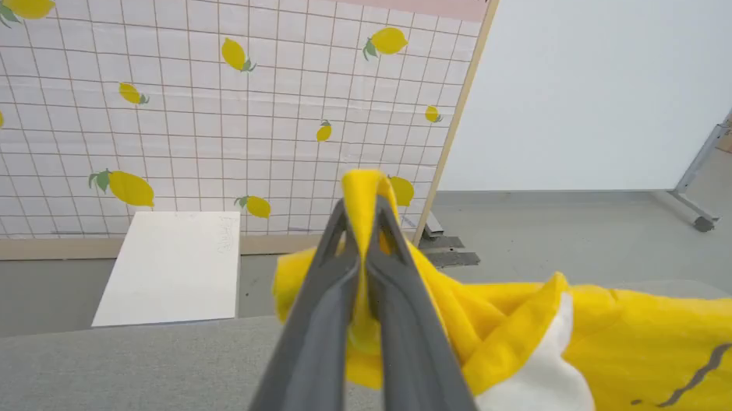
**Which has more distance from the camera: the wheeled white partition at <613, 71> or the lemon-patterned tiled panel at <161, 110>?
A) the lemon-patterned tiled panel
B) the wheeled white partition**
B)

